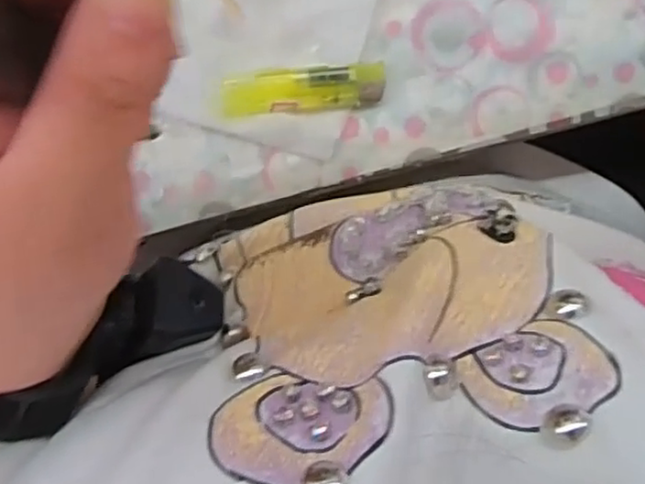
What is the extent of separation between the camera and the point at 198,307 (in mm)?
257

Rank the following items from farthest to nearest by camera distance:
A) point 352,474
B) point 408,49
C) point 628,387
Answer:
point 408,49
point 628,387
point 352,474

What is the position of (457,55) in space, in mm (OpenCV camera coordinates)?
(67, -92, 334)

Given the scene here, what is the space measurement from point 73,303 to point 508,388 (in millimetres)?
140

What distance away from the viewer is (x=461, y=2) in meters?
0.329

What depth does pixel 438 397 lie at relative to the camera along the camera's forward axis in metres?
0.223

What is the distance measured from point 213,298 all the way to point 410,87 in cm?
15.0

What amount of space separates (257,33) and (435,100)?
9.3cm

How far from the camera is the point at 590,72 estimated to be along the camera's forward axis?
13.24 inches

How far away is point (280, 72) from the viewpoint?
324mm

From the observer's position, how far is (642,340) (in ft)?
0.716

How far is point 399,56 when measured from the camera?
331 millimetres

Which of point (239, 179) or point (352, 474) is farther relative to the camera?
point (239, 179)

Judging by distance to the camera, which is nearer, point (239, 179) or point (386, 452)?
point (386, 452)

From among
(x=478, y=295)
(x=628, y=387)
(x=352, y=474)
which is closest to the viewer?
(x=352, y=474)

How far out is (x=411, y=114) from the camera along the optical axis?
1.106ft

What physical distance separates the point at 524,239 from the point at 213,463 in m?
0.138

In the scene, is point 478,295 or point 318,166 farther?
point 318,166

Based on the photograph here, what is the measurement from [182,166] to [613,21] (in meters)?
0.223

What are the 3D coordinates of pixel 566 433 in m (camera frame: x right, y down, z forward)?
(0.074, 0.058, 0.206)

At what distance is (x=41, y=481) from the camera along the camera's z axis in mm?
213

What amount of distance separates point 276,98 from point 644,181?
0.306 metres

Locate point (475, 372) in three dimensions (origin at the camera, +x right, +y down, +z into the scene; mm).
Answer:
(52, 44, 229)
